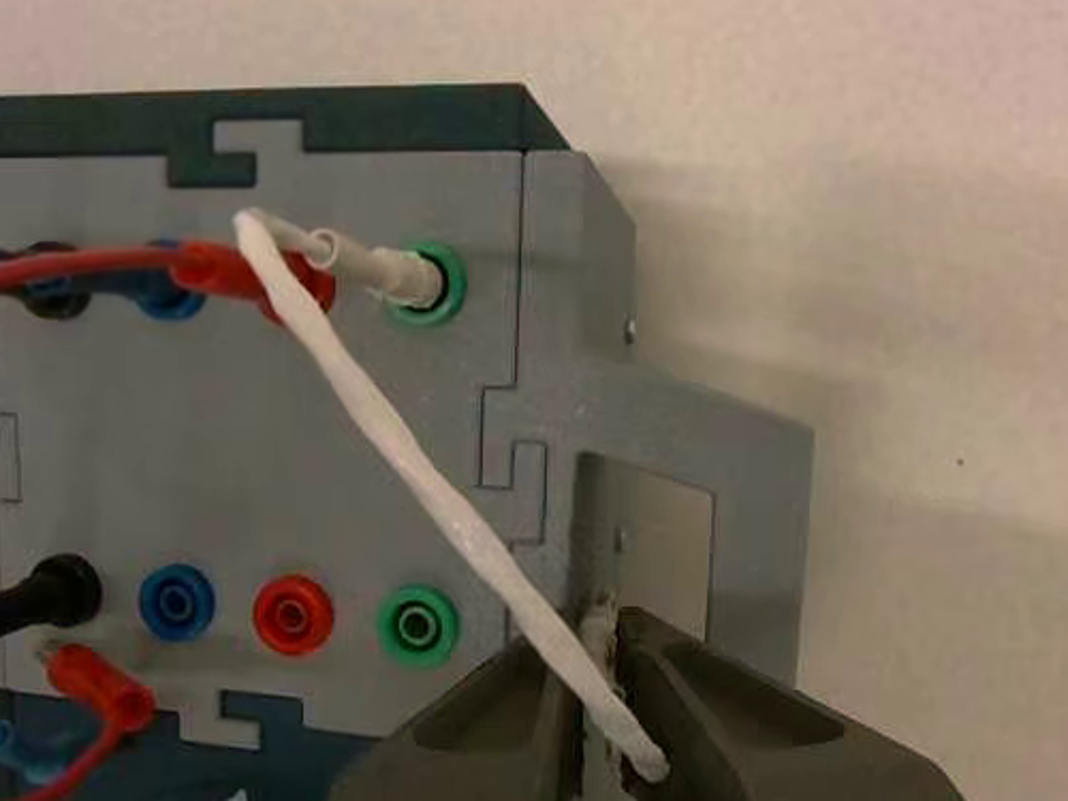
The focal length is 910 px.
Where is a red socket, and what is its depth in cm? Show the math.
Location: (293, 618)
Opposite edges: (253, 616), (334, 616)
Size in pixels = 334 - 253 = 81 px
Real size: about 1.4 cm
Depth = focal length * real size / size in pixels = 910 * 1.4 / 81 = 15.7 cm
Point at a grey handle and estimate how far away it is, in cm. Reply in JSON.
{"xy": [761, 485], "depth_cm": 13.9}
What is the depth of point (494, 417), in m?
0.15
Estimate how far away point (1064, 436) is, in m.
0.21
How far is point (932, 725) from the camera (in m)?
0.22
